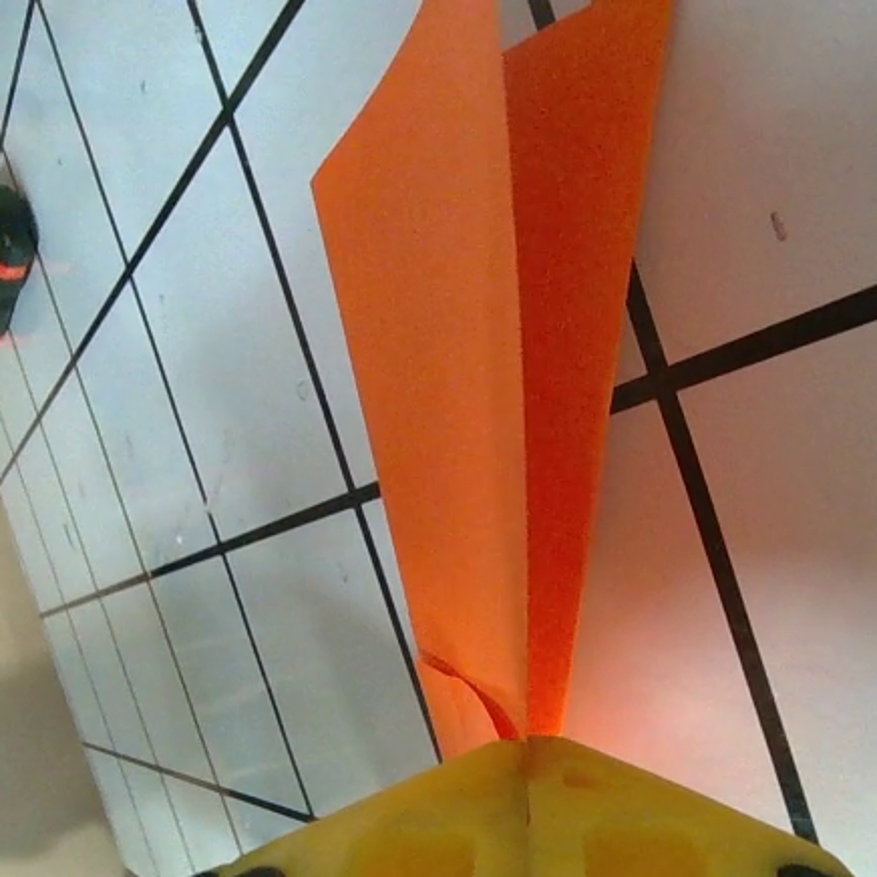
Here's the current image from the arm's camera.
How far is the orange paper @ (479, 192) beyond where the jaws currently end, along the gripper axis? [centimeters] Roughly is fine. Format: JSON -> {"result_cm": 6}
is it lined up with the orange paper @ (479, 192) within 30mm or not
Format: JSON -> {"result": false}
